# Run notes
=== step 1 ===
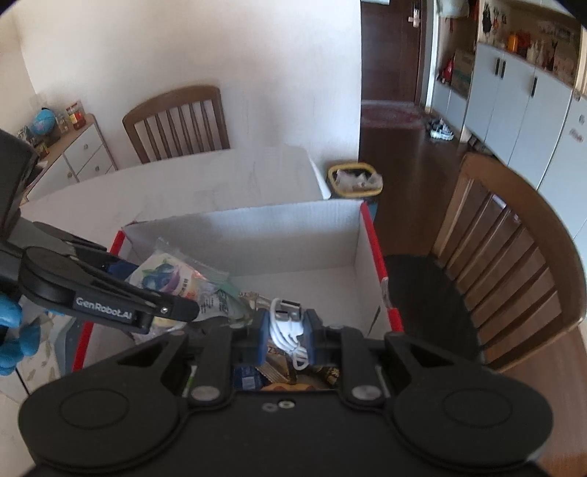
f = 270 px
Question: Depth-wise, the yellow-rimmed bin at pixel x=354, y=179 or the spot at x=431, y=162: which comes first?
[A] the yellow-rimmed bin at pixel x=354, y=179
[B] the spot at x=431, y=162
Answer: [A]

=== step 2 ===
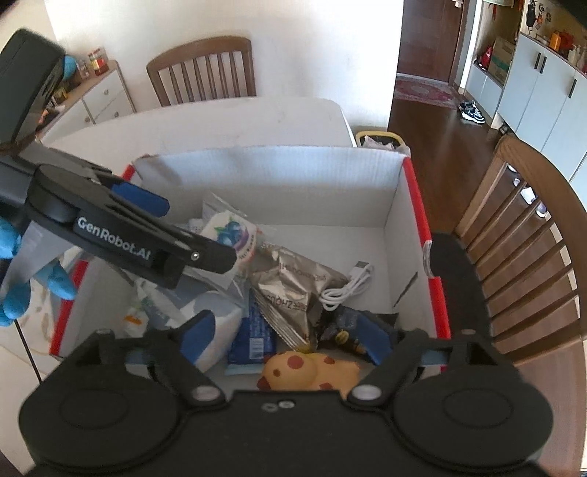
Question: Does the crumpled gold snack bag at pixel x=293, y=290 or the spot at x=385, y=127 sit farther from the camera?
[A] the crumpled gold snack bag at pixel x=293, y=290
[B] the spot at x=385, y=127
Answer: [B]

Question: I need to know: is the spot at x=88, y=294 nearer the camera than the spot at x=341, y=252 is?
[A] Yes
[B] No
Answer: [A]

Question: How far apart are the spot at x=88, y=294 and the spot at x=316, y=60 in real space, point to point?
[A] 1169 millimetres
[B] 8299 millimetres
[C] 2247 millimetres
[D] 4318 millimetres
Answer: [A]

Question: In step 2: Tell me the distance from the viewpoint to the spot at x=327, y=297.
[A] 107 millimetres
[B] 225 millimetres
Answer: [B]

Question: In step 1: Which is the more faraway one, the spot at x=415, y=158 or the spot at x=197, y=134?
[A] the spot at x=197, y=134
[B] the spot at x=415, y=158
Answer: [B]

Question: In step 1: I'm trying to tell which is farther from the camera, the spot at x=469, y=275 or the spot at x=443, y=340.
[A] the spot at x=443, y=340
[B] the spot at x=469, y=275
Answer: [B]

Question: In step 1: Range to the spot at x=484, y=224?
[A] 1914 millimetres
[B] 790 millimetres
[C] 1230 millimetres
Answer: [C]

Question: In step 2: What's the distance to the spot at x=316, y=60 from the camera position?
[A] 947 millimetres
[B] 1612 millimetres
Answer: [A]

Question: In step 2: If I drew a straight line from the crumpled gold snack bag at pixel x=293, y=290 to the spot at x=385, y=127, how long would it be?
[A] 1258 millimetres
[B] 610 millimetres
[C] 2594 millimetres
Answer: [A]

